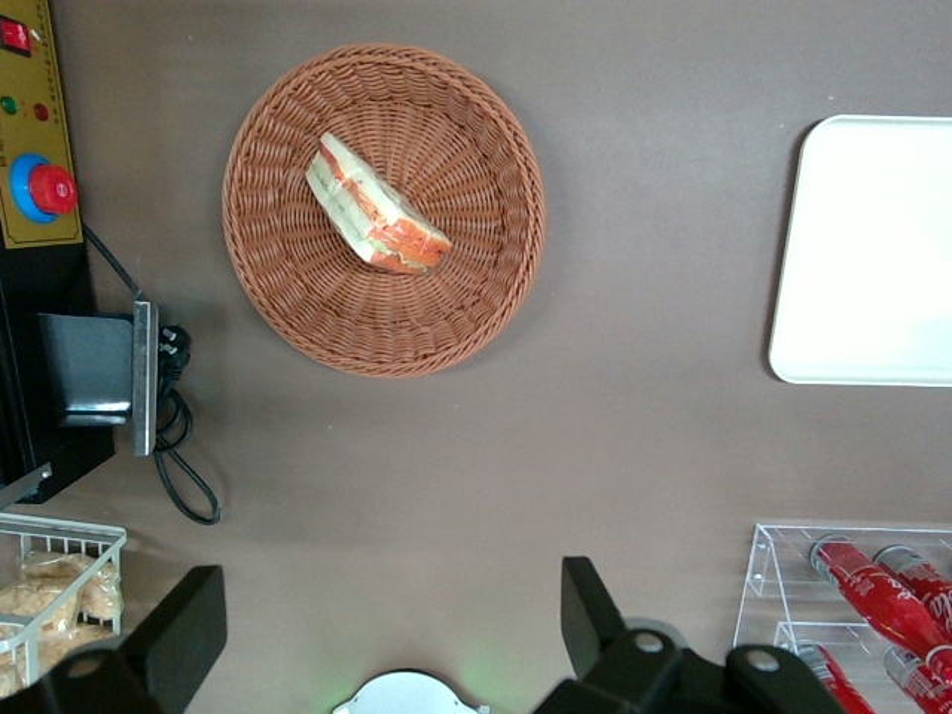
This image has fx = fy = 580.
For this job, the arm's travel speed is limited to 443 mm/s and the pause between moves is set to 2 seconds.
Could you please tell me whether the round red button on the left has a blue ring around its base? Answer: Yes, the round red button has a blue ring around its base.
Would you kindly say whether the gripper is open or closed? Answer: It is open.
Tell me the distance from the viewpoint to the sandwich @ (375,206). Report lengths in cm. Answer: 45.7 centimetres
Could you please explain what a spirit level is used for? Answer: A spirit level is used to check whether a surface is perfectly horizontal or vertical.
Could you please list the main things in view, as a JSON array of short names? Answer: ["round wicker basket", "wrapped sandwich", "white rectangular tray", "machine with a yellow control panel", "black power cable", "white wire basket with wrapped packages", "rack with red bottles", "black gripper fingers"]
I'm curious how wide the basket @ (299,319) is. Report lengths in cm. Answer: 29.0 centimetres
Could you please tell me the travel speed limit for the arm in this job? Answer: The arm's travel speed is limited to 443 mm/s.
